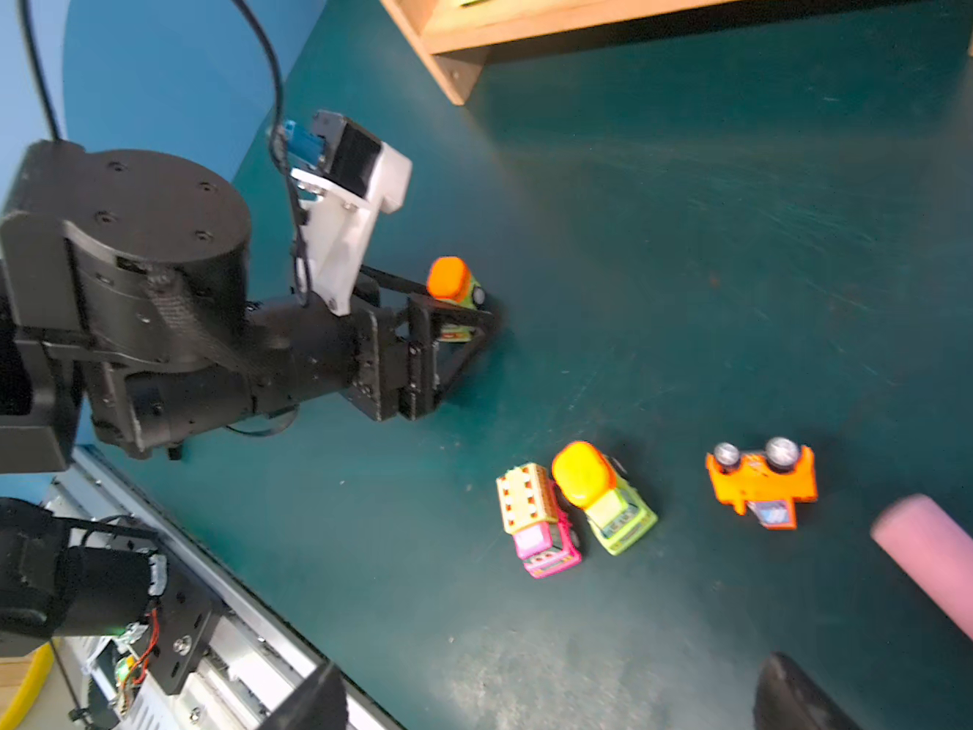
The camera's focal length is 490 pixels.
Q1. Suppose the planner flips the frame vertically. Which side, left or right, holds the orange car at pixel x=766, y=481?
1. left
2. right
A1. 2.

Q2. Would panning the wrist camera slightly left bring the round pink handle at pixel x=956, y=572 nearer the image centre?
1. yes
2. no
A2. 2.

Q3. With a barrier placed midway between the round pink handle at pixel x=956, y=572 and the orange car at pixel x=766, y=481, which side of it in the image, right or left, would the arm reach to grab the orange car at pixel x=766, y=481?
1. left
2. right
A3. 1.

